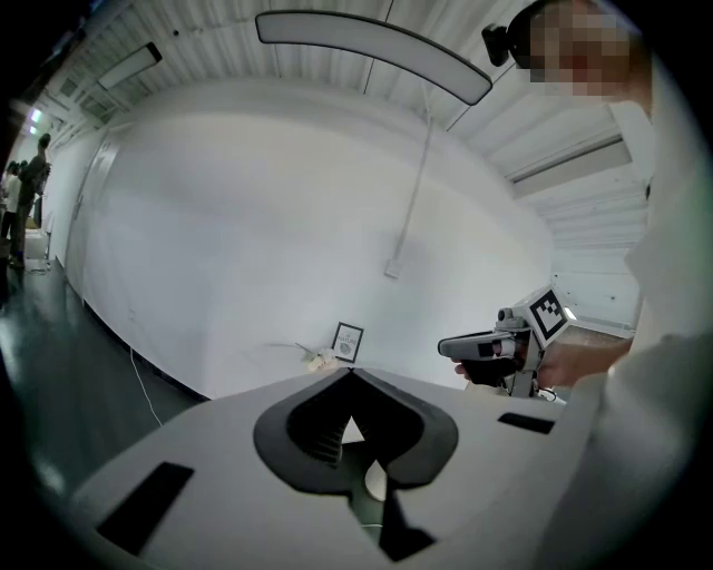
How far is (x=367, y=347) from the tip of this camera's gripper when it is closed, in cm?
93.7

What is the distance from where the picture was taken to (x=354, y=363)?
3.059 feet

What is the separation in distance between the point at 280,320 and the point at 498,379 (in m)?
0.959

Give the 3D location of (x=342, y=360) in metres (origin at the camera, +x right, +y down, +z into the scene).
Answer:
(-0.074, 0.429, 0.906)

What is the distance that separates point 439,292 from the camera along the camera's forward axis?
105.0 cm

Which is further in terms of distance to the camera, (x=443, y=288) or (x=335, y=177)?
(x=443, y=288)

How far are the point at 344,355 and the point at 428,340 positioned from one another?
57.0 centimetres

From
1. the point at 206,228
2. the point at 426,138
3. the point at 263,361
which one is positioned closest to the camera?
the point at 263,361

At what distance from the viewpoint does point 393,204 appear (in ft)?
3.199

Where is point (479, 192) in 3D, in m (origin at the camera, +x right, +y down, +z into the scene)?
(1.017, -0.765, 1.090)

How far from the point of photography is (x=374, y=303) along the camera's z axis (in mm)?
981

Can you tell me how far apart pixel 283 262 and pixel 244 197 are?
47.5 cm

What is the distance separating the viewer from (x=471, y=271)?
1.093 meters

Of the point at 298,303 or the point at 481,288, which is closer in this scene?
the point at 298,303

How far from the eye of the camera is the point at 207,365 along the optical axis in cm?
82.4

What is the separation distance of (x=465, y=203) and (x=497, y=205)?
0.423 metres

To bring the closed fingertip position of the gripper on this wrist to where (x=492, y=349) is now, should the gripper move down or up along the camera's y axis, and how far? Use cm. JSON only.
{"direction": "down", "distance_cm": 3.5}

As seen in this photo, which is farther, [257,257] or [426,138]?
[426,138]

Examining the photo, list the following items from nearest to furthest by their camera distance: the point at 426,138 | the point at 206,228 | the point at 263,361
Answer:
the point at 263,361 → the point at 206,228 → the point at 426,138

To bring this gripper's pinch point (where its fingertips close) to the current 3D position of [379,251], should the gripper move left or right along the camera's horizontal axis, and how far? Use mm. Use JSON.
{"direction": "right", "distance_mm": 132}

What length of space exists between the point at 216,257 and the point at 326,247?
666 millimetres

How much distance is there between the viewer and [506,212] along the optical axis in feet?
3.780

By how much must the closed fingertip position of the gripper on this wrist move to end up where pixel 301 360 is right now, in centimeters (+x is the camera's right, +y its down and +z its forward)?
(-27.3, 31.6, 65.3)

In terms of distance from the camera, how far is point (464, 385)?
1.140 meters

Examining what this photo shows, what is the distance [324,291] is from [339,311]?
14.1 cm

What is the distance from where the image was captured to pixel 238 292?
0.852m

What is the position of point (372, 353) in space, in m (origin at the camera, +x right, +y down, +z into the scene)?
(0.105, 0.424, 0.991)
